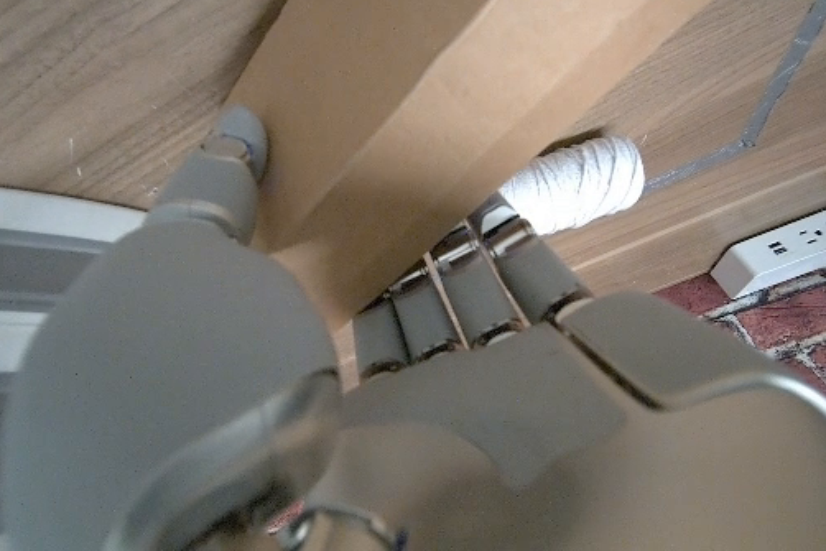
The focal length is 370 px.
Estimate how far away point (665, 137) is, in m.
0.291
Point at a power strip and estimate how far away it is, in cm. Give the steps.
Position in the image: (793, 247)
Edges: (785, 223), (805, 274)
Size in pixels = √((805 - 785)² + (274 - 223)²) = 55 px
Actual size ≈ 6.8 cm
Distance from the camera = focal length × actual size / size in pixels = 370 × 6.8 / 55 = 45.7 cm
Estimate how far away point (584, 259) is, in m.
0.411
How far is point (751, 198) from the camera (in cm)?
39.7
